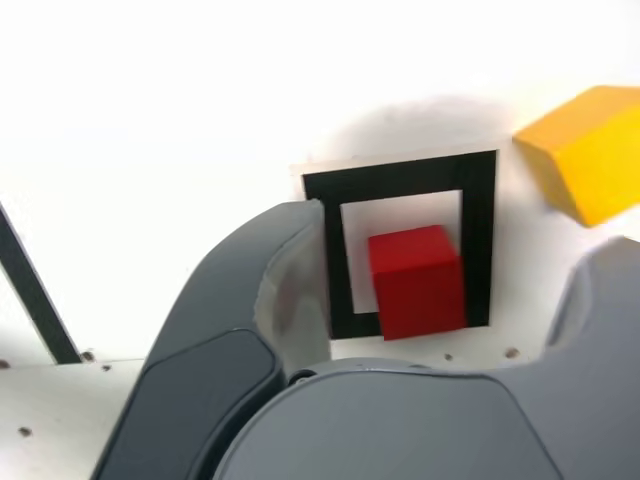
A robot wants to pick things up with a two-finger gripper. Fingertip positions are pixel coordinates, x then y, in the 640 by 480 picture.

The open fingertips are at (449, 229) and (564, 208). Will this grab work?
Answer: No

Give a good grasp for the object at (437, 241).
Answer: [[352, 280], [470, 261]]

